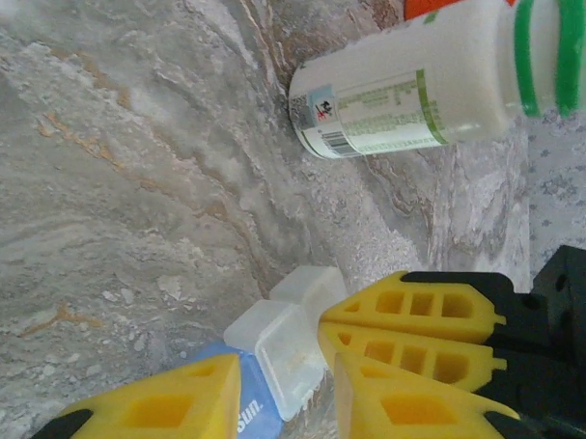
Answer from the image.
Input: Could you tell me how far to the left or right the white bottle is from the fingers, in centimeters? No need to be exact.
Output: Around 5 cm to the right.
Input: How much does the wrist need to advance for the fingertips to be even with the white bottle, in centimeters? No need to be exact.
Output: The white bottle: 7 cm.
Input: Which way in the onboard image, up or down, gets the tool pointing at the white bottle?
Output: Go up.
